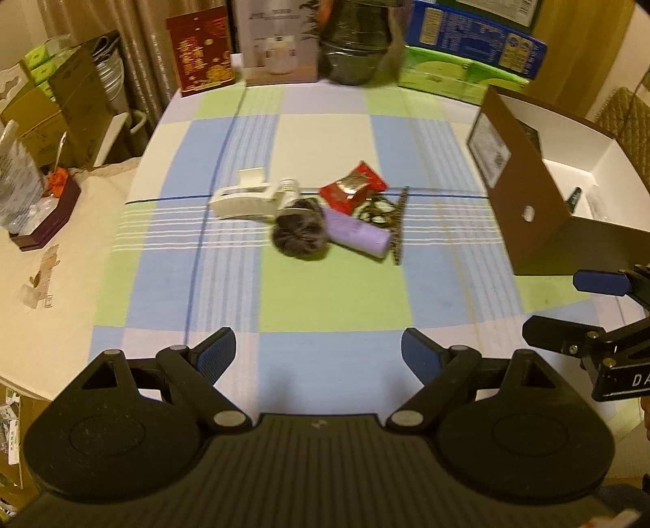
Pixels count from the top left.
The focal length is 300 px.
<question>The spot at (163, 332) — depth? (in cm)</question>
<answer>26.2 cm.</answer>
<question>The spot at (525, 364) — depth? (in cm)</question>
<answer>7.6 cm.</answer>
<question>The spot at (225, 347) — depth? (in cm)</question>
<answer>12.3 cm.</answer>
